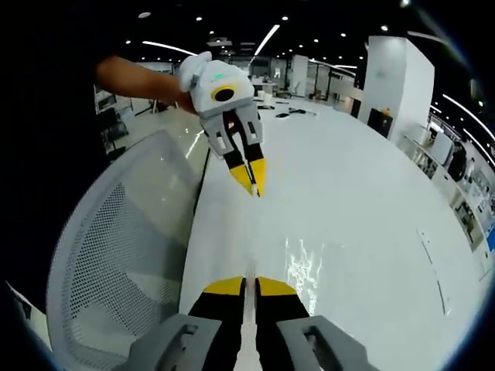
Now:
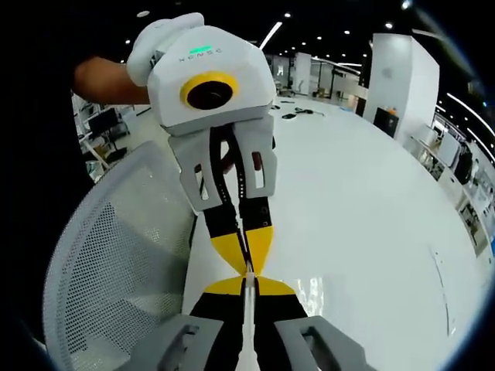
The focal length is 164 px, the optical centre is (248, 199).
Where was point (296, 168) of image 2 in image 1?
[288, 162]
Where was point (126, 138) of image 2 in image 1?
[125, 138]
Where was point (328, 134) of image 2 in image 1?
[320, 133]
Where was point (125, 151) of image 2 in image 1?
[124, 149]
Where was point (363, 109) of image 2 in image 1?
[358, 110]
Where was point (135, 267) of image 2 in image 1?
[139, 245]
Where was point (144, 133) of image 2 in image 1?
[142, 132]
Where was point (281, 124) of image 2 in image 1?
[274, 122]
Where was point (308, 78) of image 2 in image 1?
[305, 80]
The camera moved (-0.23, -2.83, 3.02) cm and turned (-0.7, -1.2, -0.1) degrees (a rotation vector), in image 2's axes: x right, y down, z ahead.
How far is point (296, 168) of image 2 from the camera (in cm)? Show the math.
Same point in image 1: (288, 162)
Lens distortion: small
Without the rotation = (288, 162) rotated by (0.7, 1.2, 0.1) degrees = (292, 160)
Disparity in y = 160 - 168 = -8 px, too small to triangulate
Depth: about 42.2 cm
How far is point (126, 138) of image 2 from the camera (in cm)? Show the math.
Same point in image 1: (125, 138)
Lens distortion: too large to triangulate
Depth: about 273.3 cm
